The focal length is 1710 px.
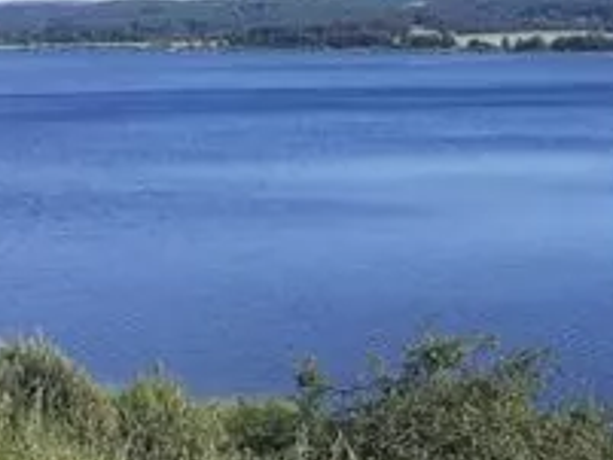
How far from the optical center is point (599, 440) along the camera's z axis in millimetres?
17012

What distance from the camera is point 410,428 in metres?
16.9

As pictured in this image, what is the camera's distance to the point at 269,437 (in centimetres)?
2541

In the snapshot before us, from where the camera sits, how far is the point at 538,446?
16351 millimetres

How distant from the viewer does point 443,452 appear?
645 inches

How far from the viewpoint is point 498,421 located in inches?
656

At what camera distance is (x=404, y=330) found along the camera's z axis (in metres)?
44.4

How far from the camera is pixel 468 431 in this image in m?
16.4

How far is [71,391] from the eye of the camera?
21742 mm
